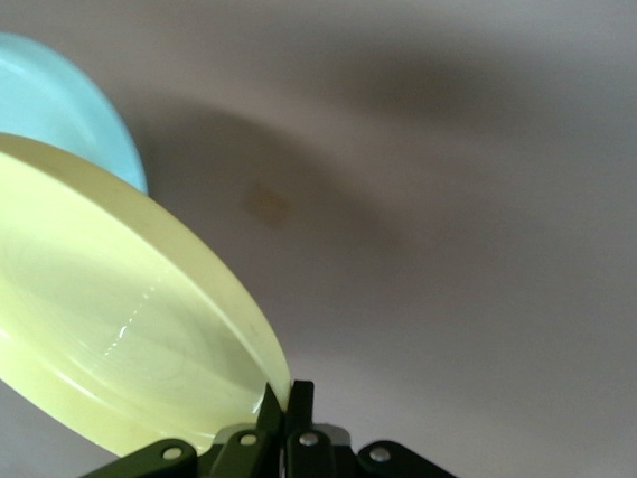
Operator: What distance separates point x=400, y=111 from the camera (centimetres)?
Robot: I'd say 22.8 cm.
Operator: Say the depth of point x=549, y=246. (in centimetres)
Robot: 23.6 cm from the camera.
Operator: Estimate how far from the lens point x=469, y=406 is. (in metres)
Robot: 0.302 m from the camera.
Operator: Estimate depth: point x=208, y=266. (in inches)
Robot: The depth is 4.6 in.
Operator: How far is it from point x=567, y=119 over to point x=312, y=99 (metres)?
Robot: 0.128 m
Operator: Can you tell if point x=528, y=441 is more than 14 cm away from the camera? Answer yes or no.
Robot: yes
